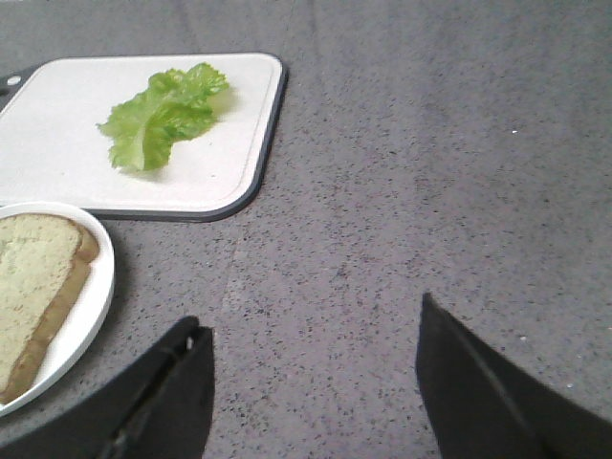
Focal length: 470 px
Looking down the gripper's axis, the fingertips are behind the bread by 221 mm.
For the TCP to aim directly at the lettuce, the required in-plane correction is 132 mm to the left and 8 mm up.
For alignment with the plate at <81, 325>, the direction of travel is left.
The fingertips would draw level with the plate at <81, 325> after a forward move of 181 mm.
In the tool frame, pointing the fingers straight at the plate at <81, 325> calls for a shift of 157 mm to the left and 113 mm down.
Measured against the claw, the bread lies left.
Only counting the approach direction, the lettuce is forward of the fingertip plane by 359 mm.
